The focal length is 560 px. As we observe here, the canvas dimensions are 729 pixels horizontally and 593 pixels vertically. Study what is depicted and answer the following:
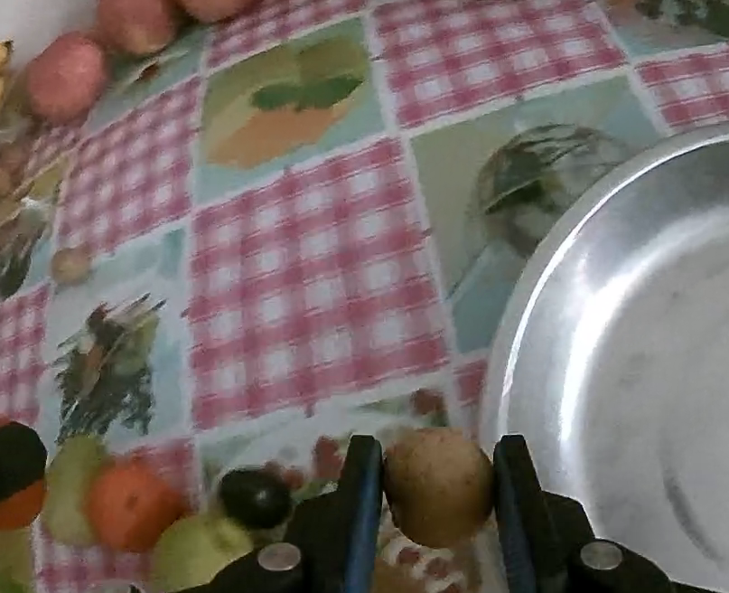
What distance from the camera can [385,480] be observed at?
0.112 metres

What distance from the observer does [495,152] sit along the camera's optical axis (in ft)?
0.813

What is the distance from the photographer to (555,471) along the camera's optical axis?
0.576ft

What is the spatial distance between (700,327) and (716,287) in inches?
0.74

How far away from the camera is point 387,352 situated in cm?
22.7

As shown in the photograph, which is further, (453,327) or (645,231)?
(453,327)

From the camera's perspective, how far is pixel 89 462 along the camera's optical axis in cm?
23.2

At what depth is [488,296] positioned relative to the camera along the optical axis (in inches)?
8.69

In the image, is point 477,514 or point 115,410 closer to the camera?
point 477,514

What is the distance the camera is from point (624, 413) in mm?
181

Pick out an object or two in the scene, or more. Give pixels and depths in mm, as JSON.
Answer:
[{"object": "orange", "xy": [130, 503], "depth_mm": 207}, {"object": "green apple", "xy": [193, 547], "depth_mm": 181}, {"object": "dark round fruit", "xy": [252, 495], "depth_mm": 199}]

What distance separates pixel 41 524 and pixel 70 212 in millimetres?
211

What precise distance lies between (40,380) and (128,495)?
0.476 feet

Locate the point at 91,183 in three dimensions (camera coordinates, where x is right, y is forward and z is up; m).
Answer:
(-0.197, 0.358, 0.081)

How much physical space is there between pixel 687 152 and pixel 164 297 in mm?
258

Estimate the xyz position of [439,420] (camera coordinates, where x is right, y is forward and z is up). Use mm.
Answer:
(28, 207, -48)

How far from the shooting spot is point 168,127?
348 mm
